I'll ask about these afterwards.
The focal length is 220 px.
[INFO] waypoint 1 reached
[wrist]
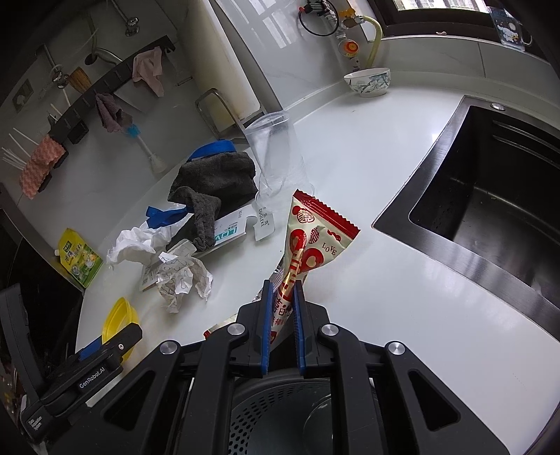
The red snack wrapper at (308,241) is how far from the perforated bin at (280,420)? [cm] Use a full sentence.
The direct distance between the perforated bin at (280,420) and the red snack wrapper at (308,241) works out to 32.2 centimetres.
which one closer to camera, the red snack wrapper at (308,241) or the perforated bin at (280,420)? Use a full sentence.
In this photo, of the red snack wrapper at (308,241) and the perforated bin at (280,420), the one closer to the camera is the red snack wrapper.
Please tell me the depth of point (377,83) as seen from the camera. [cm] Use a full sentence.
Point (377,83) lies at roughly 34.3 centimetres from the camera.
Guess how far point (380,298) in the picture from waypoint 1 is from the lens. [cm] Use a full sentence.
Point (380,298) in the picture from waypoint 1 appears at a camera distance of 13.1 centimetres.
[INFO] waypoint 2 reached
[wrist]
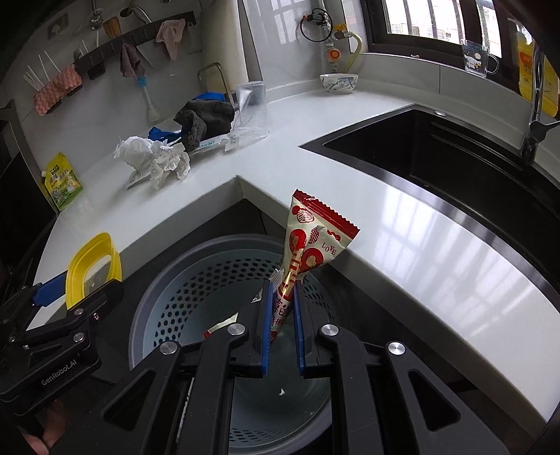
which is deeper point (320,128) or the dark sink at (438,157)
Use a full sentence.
Of the pair point (320,128) and the dark sink at (438,157), the one farther out is the dark sink at (438,157).
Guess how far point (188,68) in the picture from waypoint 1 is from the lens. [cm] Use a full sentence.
Point (188,68) in the picture from waypoint 1 lies at roughly 42.1 centimetres from the camera.
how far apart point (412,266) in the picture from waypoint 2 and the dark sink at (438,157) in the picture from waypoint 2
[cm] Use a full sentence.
A straight line from point (412,266) in the picture from waypoint 2 to the dark sink at (438,157) in the picture from waypoint 2 would be 46.7 centimetres long.
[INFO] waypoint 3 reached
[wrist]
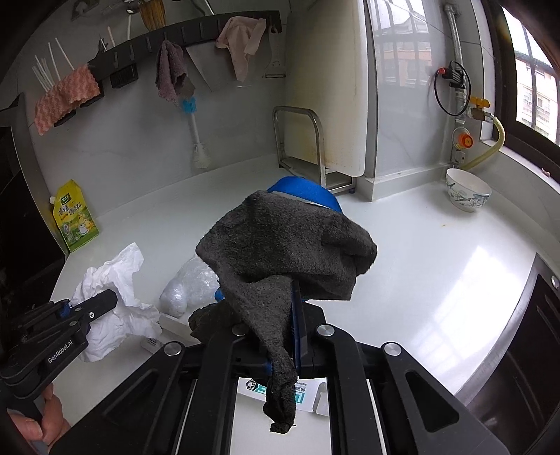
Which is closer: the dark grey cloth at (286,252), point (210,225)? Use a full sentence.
Of the two, the dark grey cloth at (286,252) and point (210,225), the one nearest the camera is the dark grey cloth at (286,252).
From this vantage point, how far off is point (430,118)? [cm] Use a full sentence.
Point (430,118) is at a depth of 33.0 centimetres.
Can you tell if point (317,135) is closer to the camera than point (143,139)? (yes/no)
Yes
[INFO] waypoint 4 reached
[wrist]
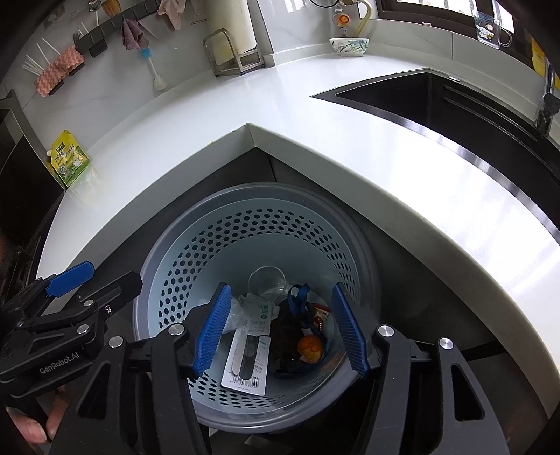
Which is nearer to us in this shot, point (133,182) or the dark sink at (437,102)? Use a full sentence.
Checking point (133,182) against the dark sink at (437,102), the one with less depth is point (133,182).
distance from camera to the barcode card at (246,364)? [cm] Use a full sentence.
From the lens, the barcode card at (246,364) is about 23.9 centimetres away.
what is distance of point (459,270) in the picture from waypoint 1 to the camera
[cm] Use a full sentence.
The depth at point (459,270) in the picture from waypoint 1 is 11.1 centimetres.
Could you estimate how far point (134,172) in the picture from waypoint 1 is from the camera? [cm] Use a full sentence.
In camera coordinates, point (134,172) in the picture from waypoint 1 has a depth of 50.8 centimetres.
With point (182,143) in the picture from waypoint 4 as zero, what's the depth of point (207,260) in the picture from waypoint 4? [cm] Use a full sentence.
The extra depth of point (207,260) in the picture from waypoint 4 over point (182,143) in the picture from waypoint 4 is 7.0 centimetres.
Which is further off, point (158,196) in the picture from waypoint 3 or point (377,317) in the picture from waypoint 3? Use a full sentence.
Of point (158,196) in the picture from waypoint 3 and point (377,317) in the picture from waypoint 3, the one farther from the camera is point (158,196) in the picture from waypoint 3.
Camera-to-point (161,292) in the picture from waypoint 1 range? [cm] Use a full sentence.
Relative to the camera, point (161,292) in the picture from waypoint 1 sits at a depth of 18.6 centimetres.
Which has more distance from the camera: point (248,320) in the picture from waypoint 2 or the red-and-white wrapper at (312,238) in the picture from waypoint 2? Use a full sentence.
Between point (248,320) in the picture from waypoint 2 and the red-and-white wrapper at (312,238) in the picture from waypoint 2, the one that lies farther from the camera is the red-and-white wrapper at (312,238) in the picture from waypoint 2.
